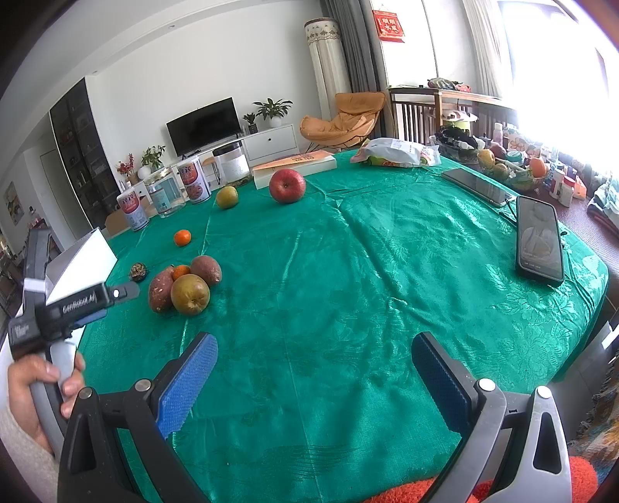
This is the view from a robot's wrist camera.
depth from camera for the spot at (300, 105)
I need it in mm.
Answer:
2486 mm.
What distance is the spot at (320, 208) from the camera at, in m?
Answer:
0.405 m.
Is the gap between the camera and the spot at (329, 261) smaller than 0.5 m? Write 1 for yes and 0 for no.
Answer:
1
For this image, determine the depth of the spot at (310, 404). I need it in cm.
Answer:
16.6 cm.
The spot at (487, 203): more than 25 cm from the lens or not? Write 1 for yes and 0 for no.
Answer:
1
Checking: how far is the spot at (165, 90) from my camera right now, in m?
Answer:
1.878 m.
